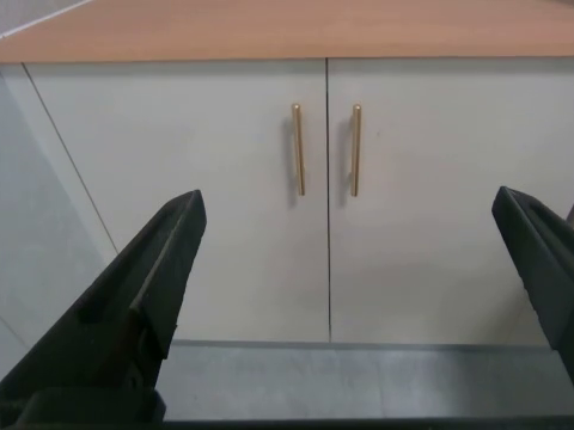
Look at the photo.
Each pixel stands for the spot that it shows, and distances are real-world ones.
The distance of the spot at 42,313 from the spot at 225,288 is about 26.8 centimetres.
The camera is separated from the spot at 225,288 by 70.6 centimetres.
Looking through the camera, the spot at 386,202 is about 54.6 centimetres away.
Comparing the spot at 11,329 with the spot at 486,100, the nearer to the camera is the spot at 486,100.
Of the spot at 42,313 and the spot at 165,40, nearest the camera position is the spot at 165,40.
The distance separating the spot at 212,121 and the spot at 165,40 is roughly 10.0 centimetres.
